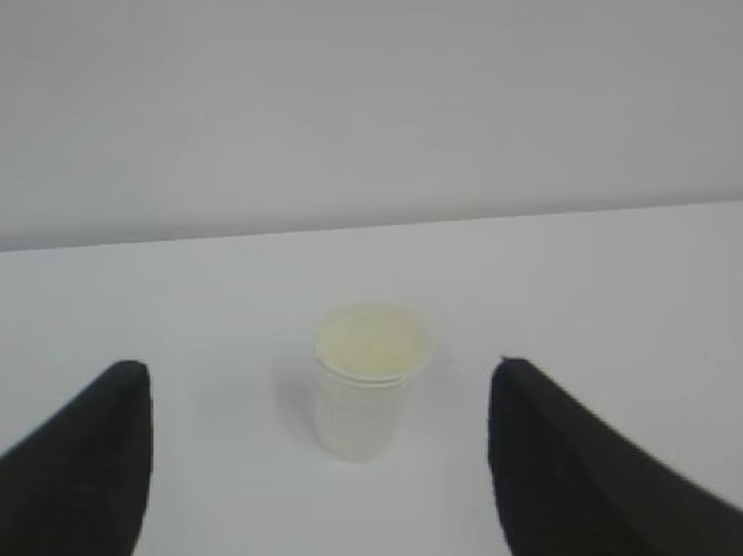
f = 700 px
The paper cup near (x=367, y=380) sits 28.3 centimeters from the gripper's fingertips.
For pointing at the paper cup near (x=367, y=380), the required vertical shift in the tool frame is down.
